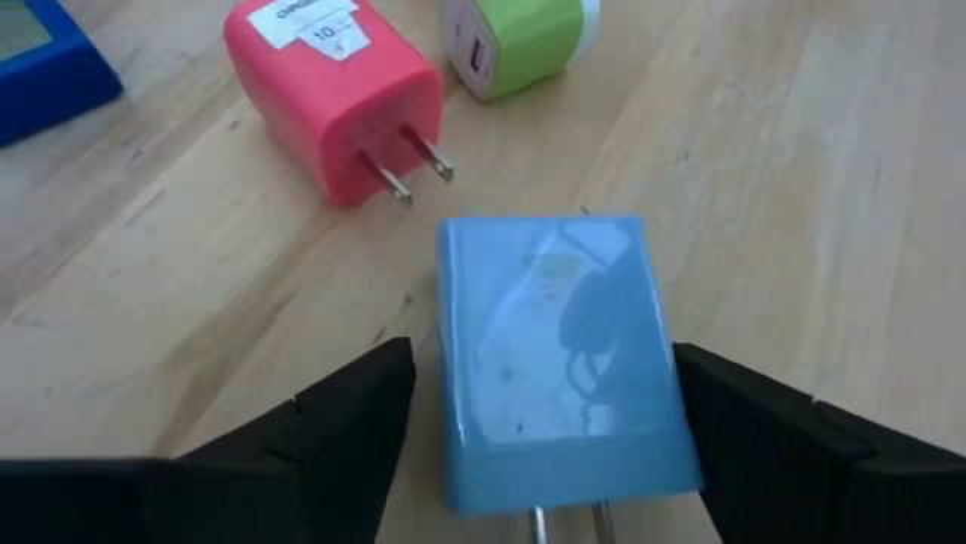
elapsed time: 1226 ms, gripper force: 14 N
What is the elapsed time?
The elapsed time is 1226 ms.

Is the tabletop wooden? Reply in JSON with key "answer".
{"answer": "yes"}

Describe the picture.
A black gripper is around a light-blue charger block over a wooden surface, with a pinkish-red plug, a green and white charger and part of a dark blue object behind it.

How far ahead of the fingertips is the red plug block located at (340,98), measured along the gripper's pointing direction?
Estimated 0.8 cm.

